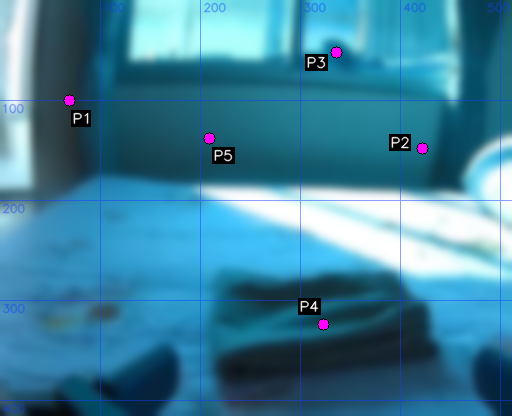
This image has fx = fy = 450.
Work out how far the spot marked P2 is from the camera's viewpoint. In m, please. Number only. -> 1.99
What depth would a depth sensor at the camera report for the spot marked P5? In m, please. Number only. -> 1.95
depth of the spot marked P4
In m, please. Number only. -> 0.55
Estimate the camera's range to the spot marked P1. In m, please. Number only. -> 1.87
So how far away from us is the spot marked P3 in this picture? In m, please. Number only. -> 2.22
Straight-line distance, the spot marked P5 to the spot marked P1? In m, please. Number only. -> 0.68
